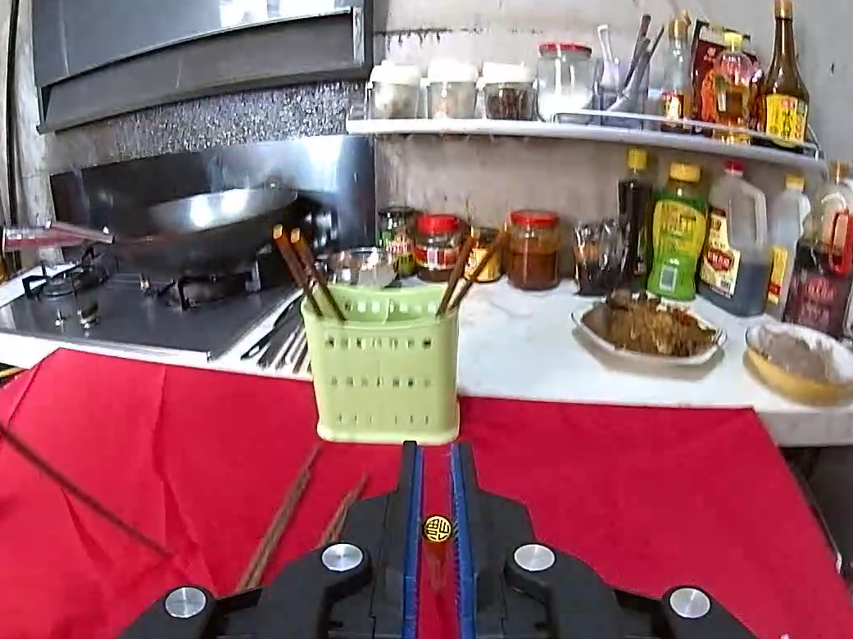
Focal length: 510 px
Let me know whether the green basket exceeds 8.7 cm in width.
yep
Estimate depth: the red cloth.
approx. 39.4 cm
